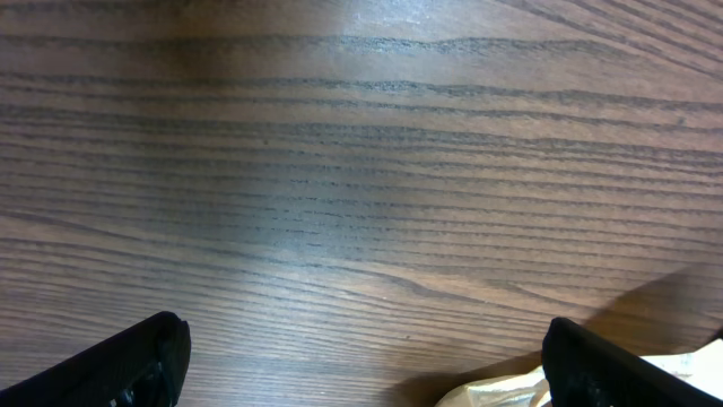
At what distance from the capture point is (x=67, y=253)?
0.16 meters

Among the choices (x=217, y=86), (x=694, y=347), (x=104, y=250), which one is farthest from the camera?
(x=694, y=347)

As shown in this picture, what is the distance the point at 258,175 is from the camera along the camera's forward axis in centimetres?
15.2

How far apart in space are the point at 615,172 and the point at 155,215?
0.688 ft

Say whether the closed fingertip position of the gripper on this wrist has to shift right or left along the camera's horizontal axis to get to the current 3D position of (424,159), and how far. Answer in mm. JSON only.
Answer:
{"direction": "right", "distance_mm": 27}

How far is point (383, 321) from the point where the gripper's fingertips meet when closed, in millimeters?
110

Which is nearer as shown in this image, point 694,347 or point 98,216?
point 98,216

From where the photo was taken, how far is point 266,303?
0.18 metres

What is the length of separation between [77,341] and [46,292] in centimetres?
3.2

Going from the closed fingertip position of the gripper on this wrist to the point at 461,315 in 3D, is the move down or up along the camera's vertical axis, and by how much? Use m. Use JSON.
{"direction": "down", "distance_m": 0.029}

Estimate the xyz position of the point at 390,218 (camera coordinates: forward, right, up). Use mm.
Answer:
(170, 13, -6)

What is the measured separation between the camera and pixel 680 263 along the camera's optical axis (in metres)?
0.21

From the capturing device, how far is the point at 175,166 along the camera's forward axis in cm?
14.6

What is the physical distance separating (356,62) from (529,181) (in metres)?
0.10

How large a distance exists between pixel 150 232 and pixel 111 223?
0.02 meters

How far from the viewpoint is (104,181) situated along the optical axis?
0.475 ft

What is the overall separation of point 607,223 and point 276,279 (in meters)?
0.17

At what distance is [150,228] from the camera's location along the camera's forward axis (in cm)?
15.7

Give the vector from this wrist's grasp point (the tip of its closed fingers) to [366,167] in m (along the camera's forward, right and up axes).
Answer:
(0.061, 0.003, 0.049)

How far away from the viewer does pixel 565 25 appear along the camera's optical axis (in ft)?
0.46

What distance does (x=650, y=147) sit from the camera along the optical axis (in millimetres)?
169

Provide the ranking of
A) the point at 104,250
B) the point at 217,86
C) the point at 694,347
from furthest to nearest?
the point at 694,347 → the point at 104,250 → the point at 217,86

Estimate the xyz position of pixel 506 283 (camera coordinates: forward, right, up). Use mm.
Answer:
(198, 78, -42)

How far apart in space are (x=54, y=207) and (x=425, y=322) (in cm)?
18.2

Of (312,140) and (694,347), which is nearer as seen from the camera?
(312,140)

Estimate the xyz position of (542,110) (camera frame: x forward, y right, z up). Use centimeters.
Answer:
(15.4, 7.6, 4.0)

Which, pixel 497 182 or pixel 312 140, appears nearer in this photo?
pixel 312 140
